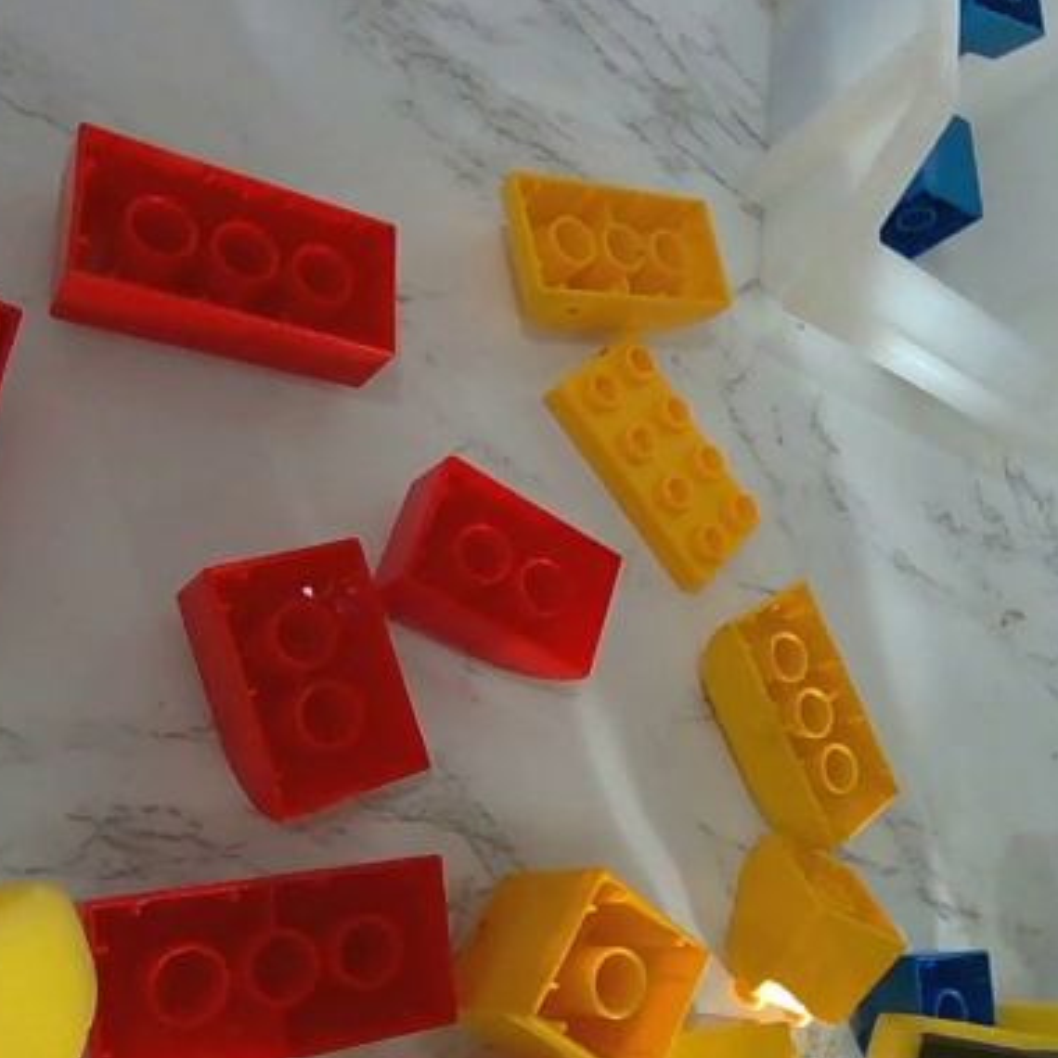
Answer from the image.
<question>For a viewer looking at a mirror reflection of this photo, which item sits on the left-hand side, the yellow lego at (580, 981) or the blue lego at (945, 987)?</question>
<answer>The blue lego.</answer>
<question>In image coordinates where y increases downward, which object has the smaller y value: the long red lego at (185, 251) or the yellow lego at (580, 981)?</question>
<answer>The long red lego.</answer>
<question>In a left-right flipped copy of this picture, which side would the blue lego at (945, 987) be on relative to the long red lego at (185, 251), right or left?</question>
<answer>Left.</answer>
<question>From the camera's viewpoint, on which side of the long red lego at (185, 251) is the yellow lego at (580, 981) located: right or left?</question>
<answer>Right.</answer>
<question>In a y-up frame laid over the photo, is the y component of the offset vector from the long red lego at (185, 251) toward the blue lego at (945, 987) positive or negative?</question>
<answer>Negative.</answer>
